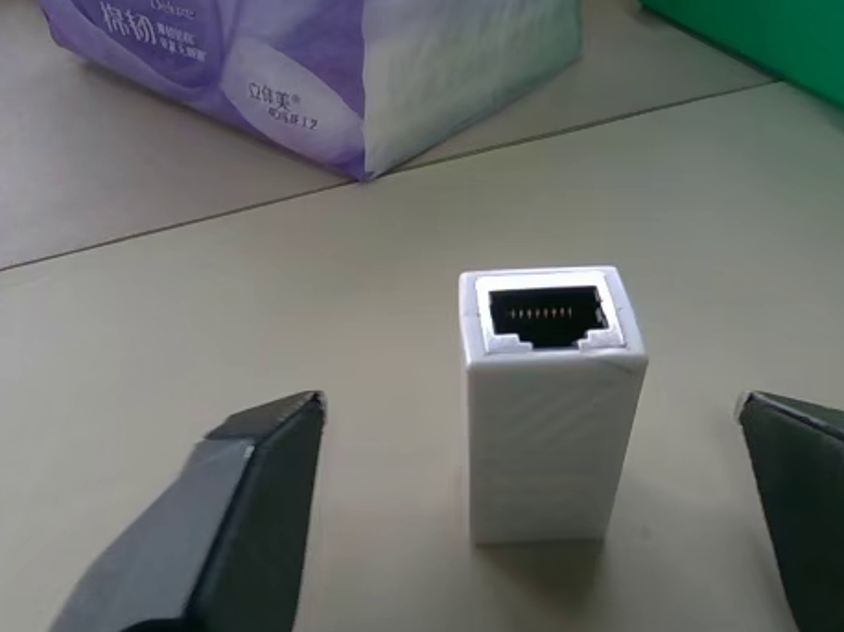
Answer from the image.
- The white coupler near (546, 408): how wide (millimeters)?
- about 20 millimeters
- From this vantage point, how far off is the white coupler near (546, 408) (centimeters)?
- about 9 centimeters
